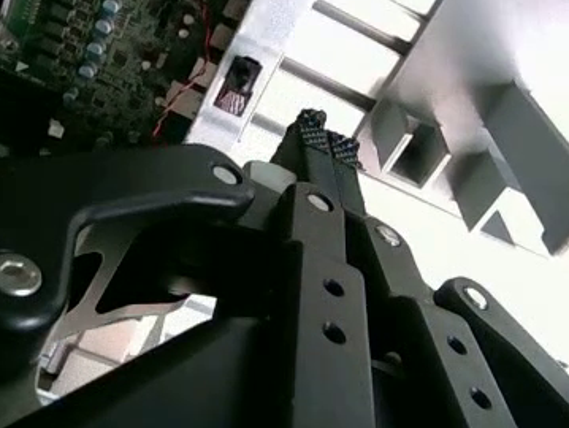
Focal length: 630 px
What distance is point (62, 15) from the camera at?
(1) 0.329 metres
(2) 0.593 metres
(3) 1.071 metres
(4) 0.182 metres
1
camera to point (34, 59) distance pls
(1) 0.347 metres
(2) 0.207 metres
1
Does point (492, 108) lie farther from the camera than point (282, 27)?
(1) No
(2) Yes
2
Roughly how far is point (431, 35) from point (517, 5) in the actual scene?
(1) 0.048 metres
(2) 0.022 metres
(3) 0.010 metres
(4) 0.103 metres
1
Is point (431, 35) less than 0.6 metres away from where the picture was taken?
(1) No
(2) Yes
2
